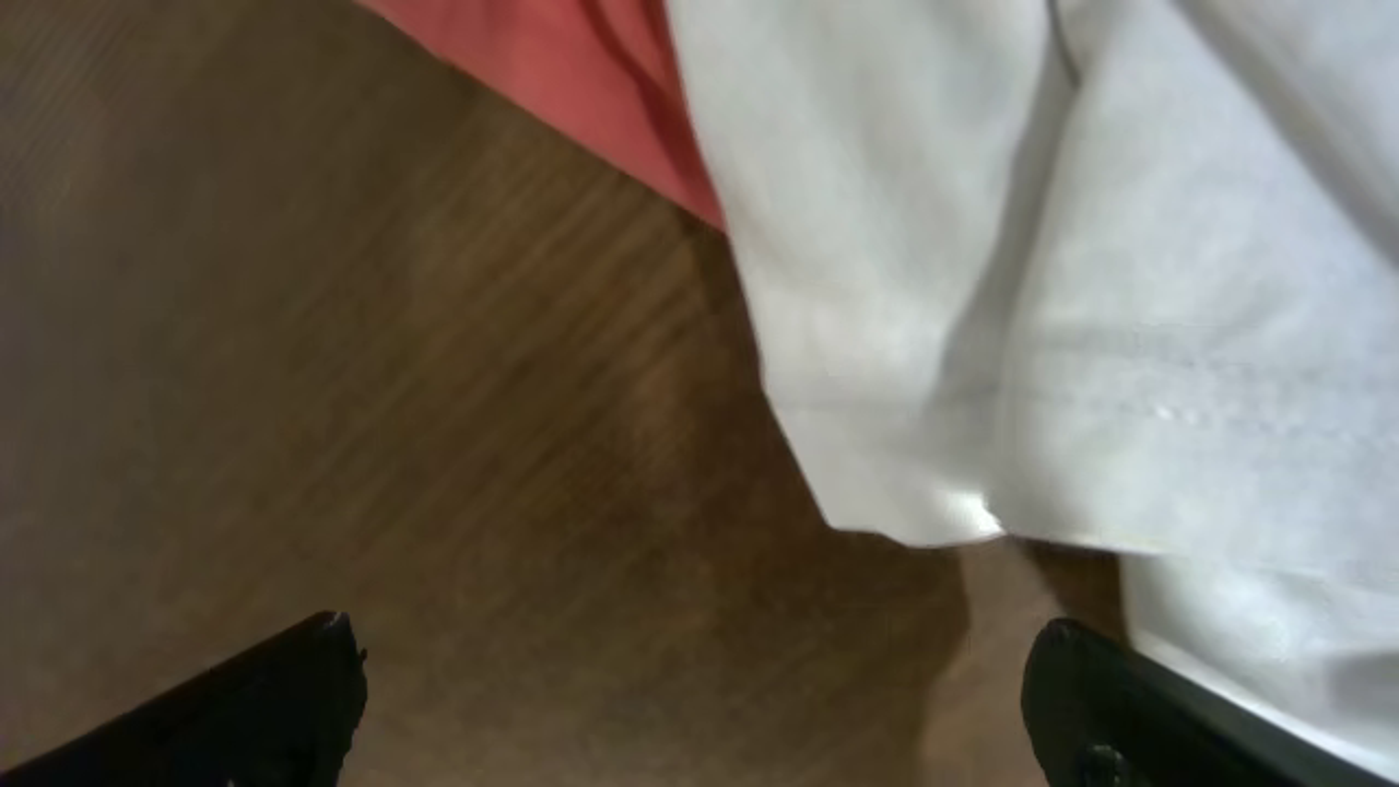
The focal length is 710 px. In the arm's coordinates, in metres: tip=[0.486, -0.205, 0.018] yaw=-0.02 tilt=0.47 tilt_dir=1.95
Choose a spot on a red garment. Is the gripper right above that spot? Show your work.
Red garment: at (567, 64)
Spot straight below the gripper: (723, 596)
Error right in the image ~ -0.024 m
Error up in the image ~ 0.089 m
Image right, in the arm's axes = (cos(yaw), sin(yaw)) = (cos(-0.02), sin(-0.02)) = (1.000, -0.020)
Image up, in the arm's axes = (-sin(yaw), cos(yaw)) = (0.020, 1.000)
Move = error right * image right + error up * image up = -0.024 * (1.000, -0.020) + 0.089 * (0.020, 1.000) = (-0.022, 0.089) m
Target = tip + move = (0.486, -0.205) + (-0.022, 0.089) = (0.464, -0.116) m
Distance to move = sqrt((-0.022)**2 + 0.089**2) = 0.092 m
Lined up (within 0.02 m)? 0.092 >= 0.02, so no
